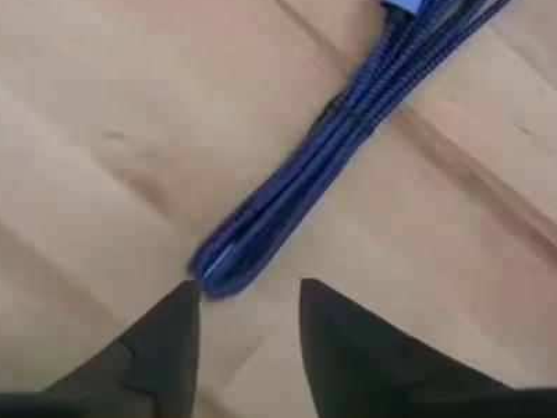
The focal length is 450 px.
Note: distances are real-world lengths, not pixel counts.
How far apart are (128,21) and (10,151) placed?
6.5 centimetres

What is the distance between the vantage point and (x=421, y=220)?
0.623ft

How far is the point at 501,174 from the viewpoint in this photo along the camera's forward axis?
19.5cm

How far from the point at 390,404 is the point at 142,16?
15.3 centimetres

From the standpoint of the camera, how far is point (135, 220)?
16.7 centimetres

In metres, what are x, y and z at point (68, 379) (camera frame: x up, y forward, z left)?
(-0.023, 0.057, 0.028)

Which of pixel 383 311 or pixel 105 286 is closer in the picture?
pixel 105 286

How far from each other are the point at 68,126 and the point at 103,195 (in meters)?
0.029

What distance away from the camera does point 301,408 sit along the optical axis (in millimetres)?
186

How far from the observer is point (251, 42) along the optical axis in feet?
0.562

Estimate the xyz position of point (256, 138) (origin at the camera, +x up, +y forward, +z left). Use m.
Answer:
(0.027, 0.174, 0.009)

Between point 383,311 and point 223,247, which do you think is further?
point 383,311

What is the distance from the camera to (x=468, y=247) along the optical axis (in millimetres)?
195

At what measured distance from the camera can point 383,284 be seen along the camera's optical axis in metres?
0.189

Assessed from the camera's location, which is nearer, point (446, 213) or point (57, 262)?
point (57, 262)

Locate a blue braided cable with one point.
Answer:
[359, 114]

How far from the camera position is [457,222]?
19.3 centimetres

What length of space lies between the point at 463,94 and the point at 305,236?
3.26 inches
